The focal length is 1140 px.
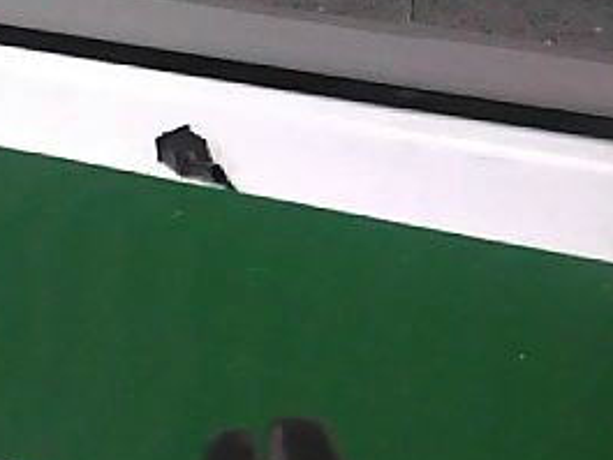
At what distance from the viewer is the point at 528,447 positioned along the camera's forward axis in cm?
35.3

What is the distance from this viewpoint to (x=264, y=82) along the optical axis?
63.2 centimetres

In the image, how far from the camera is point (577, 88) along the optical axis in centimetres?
58.3

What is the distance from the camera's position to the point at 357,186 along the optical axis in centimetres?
56.2

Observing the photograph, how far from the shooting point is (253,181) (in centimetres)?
56.4

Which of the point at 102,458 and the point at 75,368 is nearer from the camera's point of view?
the point at 102,458

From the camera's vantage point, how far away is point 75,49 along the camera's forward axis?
0.653 metres

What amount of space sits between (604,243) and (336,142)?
0.144 meters

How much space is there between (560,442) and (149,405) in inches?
5.07

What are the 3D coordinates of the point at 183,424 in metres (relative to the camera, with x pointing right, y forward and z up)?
(-0.039, 0.359, -0.061)

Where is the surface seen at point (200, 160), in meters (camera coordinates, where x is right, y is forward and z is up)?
(-0.053, 0.566, 0.035)

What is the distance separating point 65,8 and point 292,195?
0.609 feet

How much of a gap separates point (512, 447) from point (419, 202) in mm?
213

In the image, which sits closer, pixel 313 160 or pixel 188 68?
pixel 313 160

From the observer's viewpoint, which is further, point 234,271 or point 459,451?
point 234,271

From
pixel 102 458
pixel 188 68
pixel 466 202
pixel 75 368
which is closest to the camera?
pixel 102 458

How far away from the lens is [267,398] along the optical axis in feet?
1.204

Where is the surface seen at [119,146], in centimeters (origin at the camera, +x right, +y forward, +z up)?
(-9.8, 58.7, 4.3)

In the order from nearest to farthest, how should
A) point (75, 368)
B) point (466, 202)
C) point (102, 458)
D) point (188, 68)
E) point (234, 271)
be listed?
point (102, 458) < point (75, 368) < point (234, 271) < point (466, 202) < point (188, 68)

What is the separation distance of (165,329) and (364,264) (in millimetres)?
77

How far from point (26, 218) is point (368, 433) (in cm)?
16.3

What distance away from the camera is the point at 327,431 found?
0.357 metres

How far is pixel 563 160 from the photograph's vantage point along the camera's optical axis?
1.888ft
